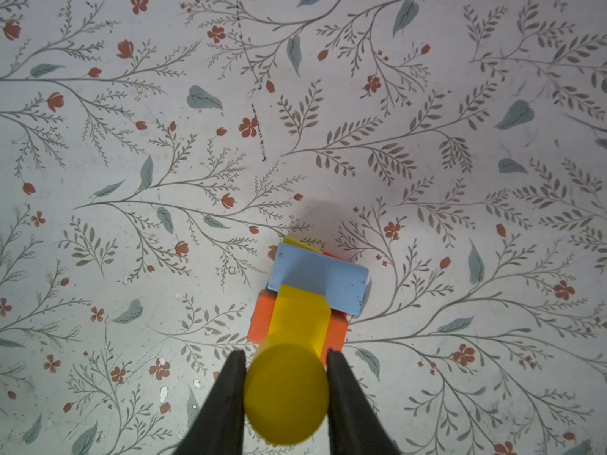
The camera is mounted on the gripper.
What depth would a depth sensor at the camera report for pixel (57, 193)? Use centimeters. Roughly is fine.

20

Under 12 cm from the camera, pixel (270, 214)? Reply YES or NO.

NO.

Tell me if pixel (74, 316) is nearer to the camera than 40 cm. Reply YES or NO.

YES.

How far from the camera would you say pixel (372, 262) is? Use centimeters. Roughly is fine.

21

Is pixel (289, 67) less than 40 cm away from where the picture was taken? Reply YES or NO.

YES.

Work out how far pixel (270, 214) is from pixel (365, 215). Use centimeters. Roughly is fine.

8

